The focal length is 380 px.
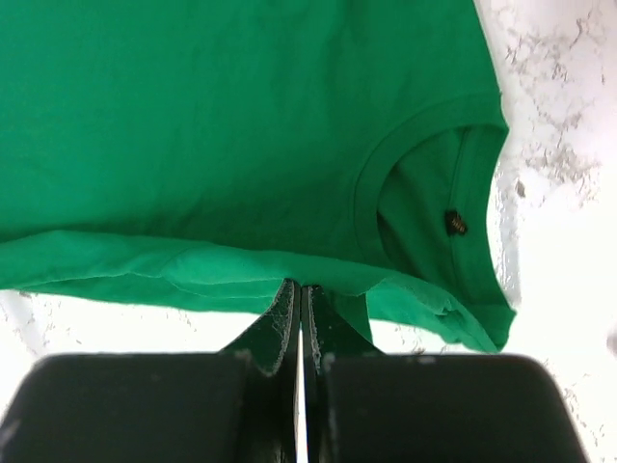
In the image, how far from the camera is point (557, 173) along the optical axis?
0.24 m

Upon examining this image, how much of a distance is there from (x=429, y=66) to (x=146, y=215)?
0.891 feet

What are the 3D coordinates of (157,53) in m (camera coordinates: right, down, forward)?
(-0.119, -0.143, 0.298)

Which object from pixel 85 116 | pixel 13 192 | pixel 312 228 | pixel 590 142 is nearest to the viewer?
pixel 590 142

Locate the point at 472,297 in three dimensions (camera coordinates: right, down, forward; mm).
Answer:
(122, 48, 276)

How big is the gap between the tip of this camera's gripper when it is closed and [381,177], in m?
0.15

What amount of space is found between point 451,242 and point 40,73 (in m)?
0.39

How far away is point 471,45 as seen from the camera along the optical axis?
23.0 centimetres

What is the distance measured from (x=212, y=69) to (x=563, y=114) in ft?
0.80

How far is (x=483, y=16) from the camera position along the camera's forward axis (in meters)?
0.23

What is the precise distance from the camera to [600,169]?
23.4cm

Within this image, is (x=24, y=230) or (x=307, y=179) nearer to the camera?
(x=307, y=179)

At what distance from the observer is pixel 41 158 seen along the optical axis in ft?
1.23

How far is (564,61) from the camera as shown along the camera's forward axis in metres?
0.22

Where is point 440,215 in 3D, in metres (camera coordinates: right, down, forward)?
(0.094, -0.012, 0.265)

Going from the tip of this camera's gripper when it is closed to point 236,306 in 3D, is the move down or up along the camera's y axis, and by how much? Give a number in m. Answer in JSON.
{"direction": "down", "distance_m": 0.049}

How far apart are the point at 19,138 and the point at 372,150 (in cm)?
35.5

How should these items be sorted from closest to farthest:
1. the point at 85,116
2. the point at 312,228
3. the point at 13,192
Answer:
the point at 312,228
the point at 85,116
the point at 13,192

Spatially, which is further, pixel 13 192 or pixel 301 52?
pixel 13 192

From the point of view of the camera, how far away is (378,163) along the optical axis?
26.9cm

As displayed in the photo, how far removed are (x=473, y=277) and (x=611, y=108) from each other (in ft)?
0.43

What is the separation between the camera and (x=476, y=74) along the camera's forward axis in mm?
232

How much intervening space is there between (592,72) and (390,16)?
0.12m

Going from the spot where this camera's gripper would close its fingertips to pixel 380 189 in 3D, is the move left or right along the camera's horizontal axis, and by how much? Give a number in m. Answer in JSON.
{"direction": "right", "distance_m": 0.055}

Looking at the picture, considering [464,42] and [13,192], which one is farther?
[13,192]

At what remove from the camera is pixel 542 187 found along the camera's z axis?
247 mm

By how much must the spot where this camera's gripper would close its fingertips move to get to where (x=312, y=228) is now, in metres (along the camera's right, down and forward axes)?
(0.007, -0.024, 0.155)
